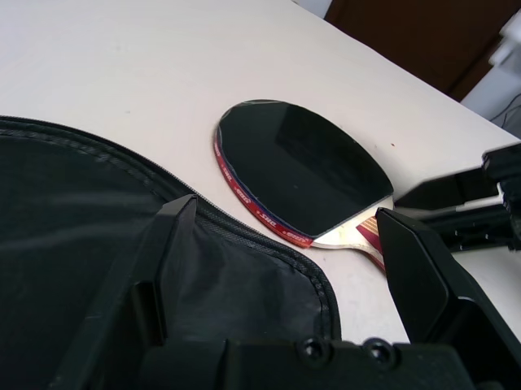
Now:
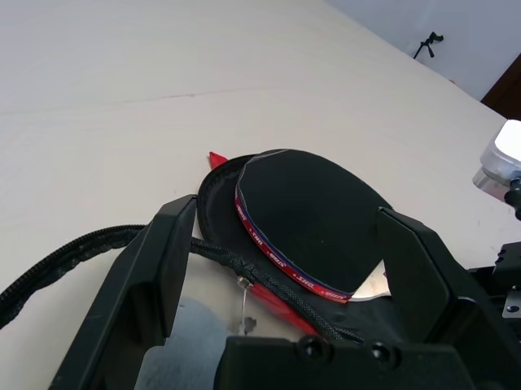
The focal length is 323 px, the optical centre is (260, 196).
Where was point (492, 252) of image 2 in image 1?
hidden
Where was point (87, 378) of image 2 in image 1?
on the gripper
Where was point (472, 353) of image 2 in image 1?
on the gripper
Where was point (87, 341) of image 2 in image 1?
on the gripper
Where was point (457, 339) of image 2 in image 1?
on the gripper
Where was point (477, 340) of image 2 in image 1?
on the gripper
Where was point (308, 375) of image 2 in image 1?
on the gripper
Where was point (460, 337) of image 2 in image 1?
on the gripper
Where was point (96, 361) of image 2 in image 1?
on the gripper
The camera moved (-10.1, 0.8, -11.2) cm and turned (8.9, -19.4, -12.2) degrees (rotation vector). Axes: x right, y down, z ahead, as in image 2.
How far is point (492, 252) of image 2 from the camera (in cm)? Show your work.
In image 1: hidden, so can't triangulate
Depth ≈ 32.7 cm
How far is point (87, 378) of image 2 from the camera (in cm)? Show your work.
In image 1: it moves with the camera, so can't triangulate
Depth ≈ 5.6 cm
